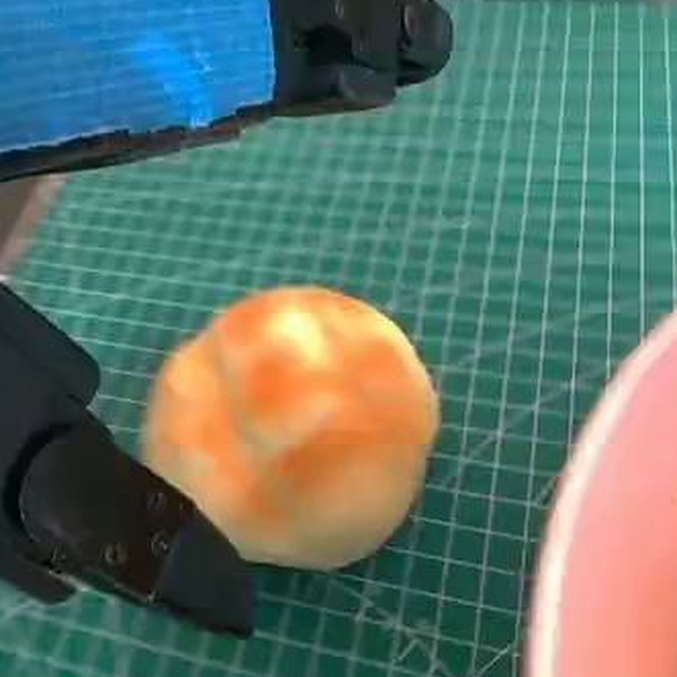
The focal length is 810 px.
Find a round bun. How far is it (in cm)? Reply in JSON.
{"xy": [287, 420], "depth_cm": 18.7}
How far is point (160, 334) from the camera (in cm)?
26.9
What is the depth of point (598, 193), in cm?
27.4
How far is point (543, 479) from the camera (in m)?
0.217
